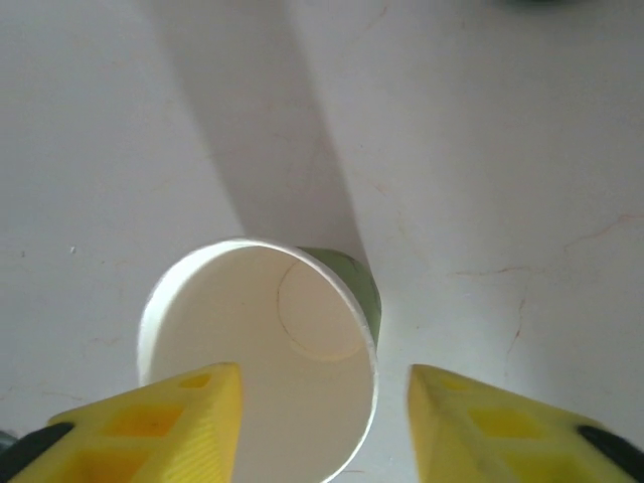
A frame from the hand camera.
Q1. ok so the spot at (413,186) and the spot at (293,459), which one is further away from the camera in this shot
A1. The spot at (413,186)

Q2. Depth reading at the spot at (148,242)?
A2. ~26.9 cm

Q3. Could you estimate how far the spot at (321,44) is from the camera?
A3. ~22.7 cm

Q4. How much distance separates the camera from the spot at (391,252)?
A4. ~22.3 cm

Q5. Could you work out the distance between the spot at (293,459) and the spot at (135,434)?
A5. ~8.5 cm

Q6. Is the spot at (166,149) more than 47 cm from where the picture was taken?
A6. No

